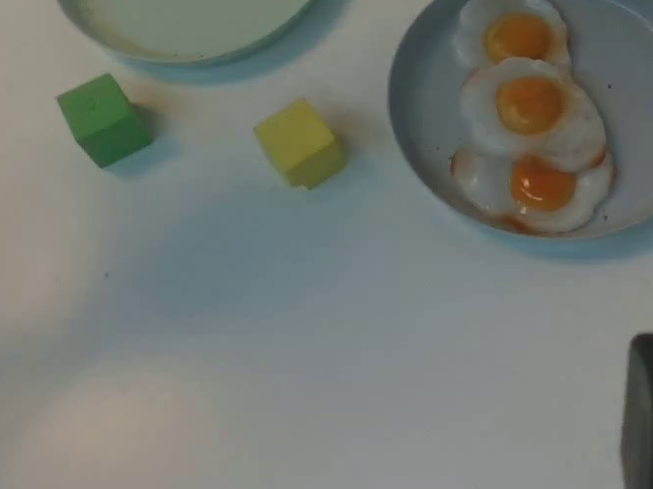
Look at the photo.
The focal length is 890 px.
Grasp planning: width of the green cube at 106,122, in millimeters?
38

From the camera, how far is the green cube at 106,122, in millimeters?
513

